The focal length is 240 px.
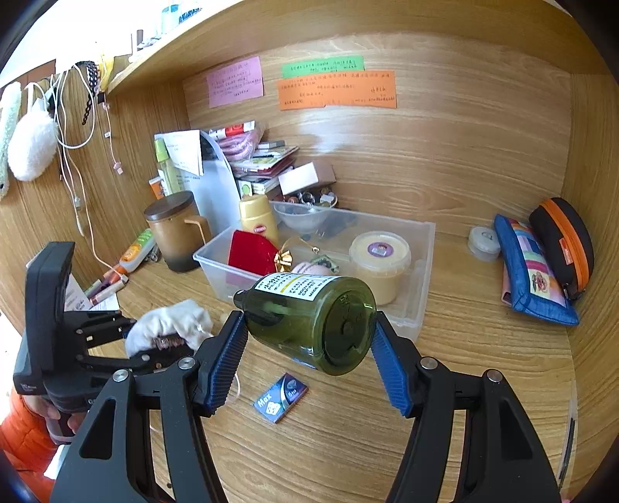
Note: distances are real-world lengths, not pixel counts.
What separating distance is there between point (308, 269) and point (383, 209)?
0.241 metres

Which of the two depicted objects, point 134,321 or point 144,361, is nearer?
point 144,361

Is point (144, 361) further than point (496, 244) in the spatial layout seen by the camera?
No

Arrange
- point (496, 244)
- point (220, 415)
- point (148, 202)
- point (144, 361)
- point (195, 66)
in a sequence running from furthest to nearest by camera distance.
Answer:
1. point (148, 202)
2. point (195, 66)
3. point (496, 244)
4. point (220, 415)
5. point (144, 361)

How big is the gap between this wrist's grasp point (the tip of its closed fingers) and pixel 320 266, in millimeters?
122

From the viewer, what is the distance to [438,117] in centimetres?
27.7

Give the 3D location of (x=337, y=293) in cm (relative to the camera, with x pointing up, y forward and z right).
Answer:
(-1.5, 9.6, 1.3)

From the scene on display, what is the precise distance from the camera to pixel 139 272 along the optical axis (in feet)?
1.248

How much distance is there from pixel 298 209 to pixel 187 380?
31.4 centimetres

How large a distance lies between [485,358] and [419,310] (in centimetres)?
12.9

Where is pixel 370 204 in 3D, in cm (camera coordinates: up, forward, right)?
(9.5, 41.7, 11.8)

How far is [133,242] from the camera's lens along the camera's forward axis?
41.7 cm

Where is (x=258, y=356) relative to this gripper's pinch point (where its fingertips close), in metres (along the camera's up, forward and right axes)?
(-0.069, 0.106, -0.052)

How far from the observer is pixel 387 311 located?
0.860 ft

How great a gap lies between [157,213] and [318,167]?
26.1 cm

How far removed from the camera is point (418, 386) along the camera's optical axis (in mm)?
66

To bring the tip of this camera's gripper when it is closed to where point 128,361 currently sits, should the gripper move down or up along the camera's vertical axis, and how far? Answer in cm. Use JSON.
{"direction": "down", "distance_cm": 4.4}

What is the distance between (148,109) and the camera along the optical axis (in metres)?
0.357

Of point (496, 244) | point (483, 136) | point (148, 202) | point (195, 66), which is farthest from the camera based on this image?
point (148, 202)

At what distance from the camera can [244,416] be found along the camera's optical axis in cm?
17.9

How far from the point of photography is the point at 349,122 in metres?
0.348

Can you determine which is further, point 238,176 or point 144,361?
point 238,176

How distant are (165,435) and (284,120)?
18.22 inches

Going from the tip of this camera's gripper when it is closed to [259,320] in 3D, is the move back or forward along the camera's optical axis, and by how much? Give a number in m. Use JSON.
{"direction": "back", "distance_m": 0.021}

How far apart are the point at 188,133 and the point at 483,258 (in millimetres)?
495

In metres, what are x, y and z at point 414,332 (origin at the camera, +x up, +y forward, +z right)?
(-0.057, 0.160, 0.081)

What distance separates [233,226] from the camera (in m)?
0.320
